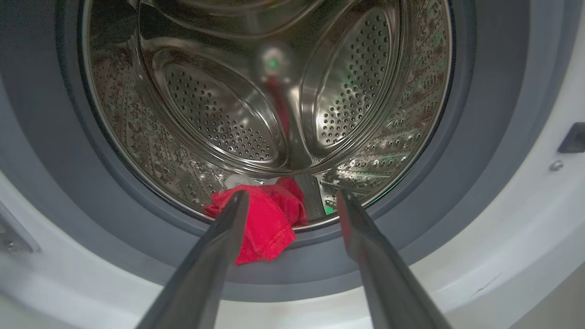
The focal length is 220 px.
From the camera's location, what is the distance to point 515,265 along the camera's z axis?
0.609 ft
